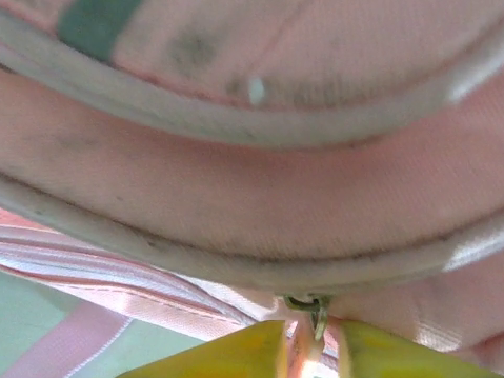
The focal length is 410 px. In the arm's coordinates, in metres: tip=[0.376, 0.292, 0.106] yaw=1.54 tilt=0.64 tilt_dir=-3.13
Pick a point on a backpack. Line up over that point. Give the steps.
Backpack: pixel (321, 182)
Spot straight below the gripper: (314, 342)
Offset right in the picture: about 0.001 m
Offset up in the picture: about 0.032 m
Picture right, in the arm's axes = (cos(yaw), sin(yaw)) = (cos(1.54), sin(1.54)) = (0.031, 1.000)
Picture up, in the arm's axes = (-sin(yaw), cos(yaw)) = (-1.000, 0.031)
Move = offset right * picture right + offset up * picture up = 0.001 * (0.031, 1.000) + 0.032 * (-1.000, 0.031) = (-0.032, 0.002) m
Target = tip + move = (0.376, 0.292) + (-0.032, 0.002) = (0.344, 0.294) m
Distance to move = sqrt((-0.032)^2 + 0.002^2) = 0.032 m
Lined up before moving (within 0.02 m)? 0.032 >= 0.02, so no
